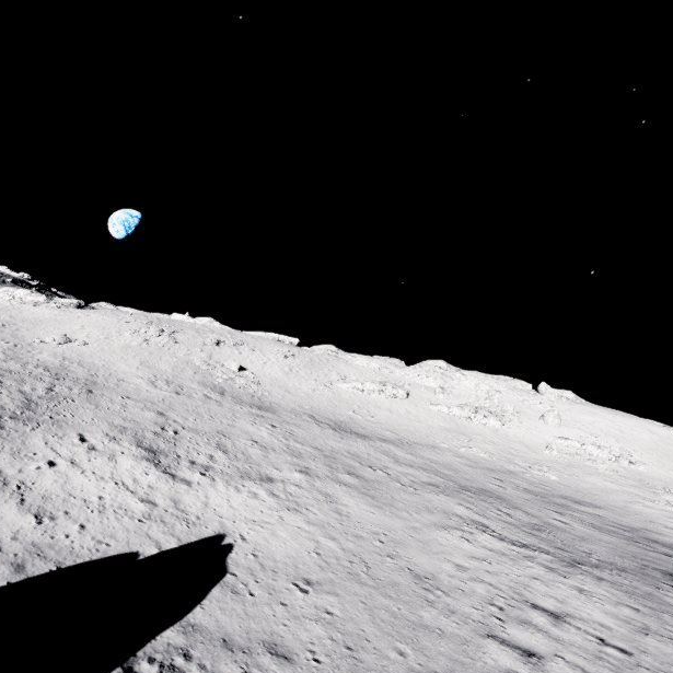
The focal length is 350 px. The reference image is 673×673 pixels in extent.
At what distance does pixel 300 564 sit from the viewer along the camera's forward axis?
49.1ft

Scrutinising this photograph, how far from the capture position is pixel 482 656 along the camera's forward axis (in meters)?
11.0

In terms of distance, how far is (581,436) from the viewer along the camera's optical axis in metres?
53.4

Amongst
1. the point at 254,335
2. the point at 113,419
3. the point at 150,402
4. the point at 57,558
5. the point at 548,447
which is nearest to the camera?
the point at 57,558

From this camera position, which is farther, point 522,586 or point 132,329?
point 132,329

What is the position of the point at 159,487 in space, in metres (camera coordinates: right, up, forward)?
(-9.67, -8.30, 19.09)

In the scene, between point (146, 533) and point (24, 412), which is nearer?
point (146, 533)

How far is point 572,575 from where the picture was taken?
16.8 m

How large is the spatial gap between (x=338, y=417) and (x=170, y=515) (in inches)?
1264

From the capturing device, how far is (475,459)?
4285cm

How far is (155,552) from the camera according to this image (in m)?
14.2

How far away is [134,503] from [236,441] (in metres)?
11.1

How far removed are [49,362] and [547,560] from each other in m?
45.4

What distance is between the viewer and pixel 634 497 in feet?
128

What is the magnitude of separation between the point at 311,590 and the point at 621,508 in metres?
37.8

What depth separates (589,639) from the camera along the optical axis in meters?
12.2

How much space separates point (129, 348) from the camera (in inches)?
1909

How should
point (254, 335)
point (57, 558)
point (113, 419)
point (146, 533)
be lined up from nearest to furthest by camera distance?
point (57, 558) < point (146, 533) < point (113, 419) < point (254, 335)

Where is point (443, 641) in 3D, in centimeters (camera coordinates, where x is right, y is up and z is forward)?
(354, -1009, 1146)

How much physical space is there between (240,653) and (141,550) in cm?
652

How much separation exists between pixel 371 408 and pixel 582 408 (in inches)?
1584

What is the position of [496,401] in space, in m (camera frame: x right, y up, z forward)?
(28.20, -11.54, 61.57)

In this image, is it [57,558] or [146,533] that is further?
[146,533]
